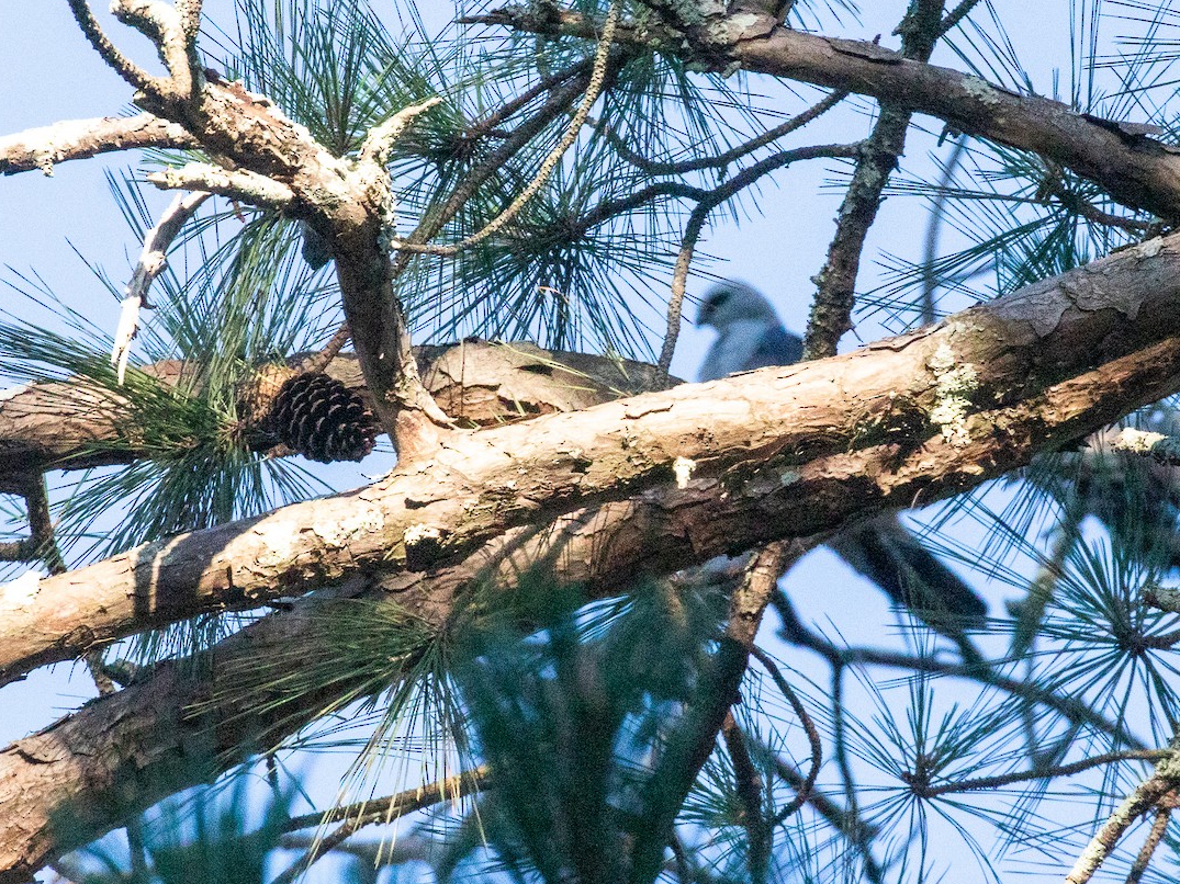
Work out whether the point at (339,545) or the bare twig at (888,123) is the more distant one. the bare twig at (888,123)
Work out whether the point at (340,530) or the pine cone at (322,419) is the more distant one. the pine cone at (322,419)
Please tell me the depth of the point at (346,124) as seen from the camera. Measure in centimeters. 131.1 centimeters
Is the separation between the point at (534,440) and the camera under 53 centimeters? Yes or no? no
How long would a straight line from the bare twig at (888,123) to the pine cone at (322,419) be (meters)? 0.460 meters
